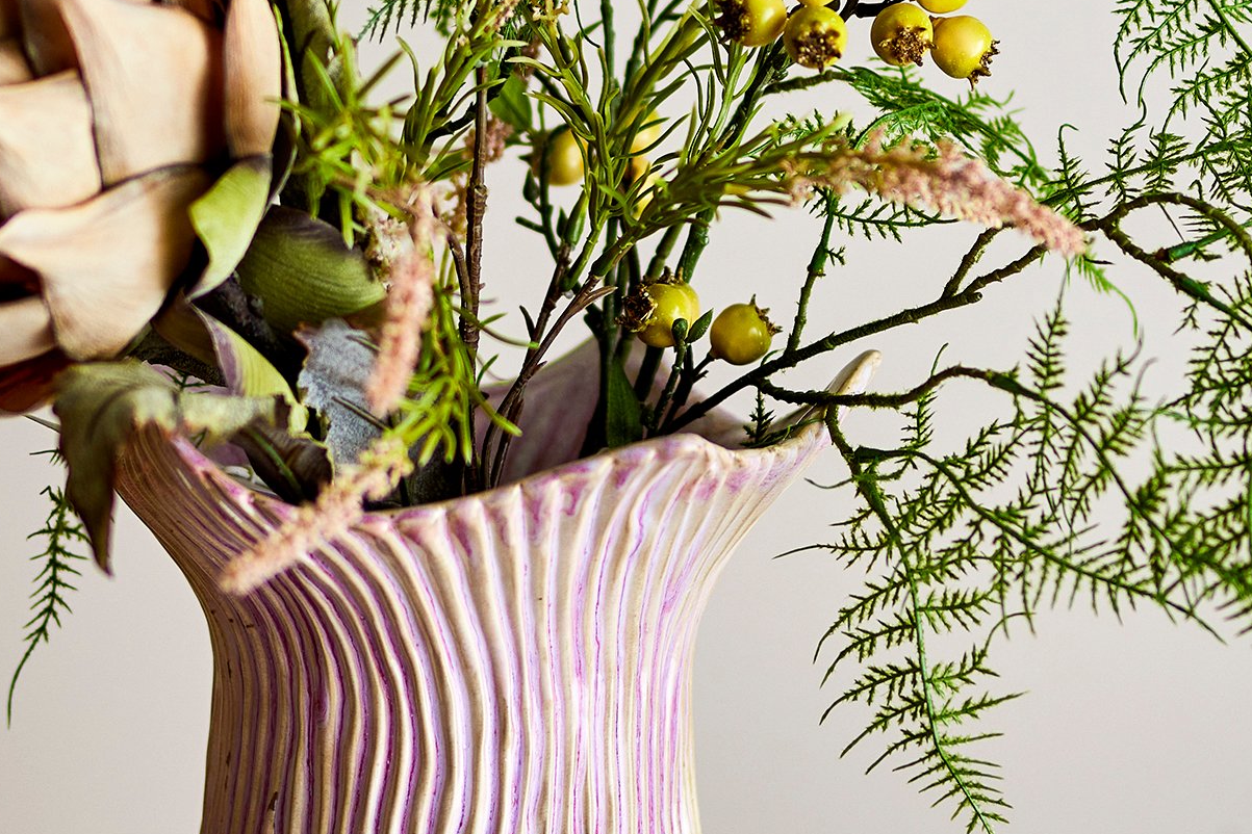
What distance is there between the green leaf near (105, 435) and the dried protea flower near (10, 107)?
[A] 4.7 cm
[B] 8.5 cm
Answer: [B]
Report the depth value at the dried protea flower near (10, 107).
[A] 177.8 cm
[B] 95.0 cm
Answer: [B]
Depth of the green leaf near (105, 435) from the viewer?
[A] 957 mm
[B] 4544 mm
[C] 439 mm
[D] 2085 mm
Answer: [A]
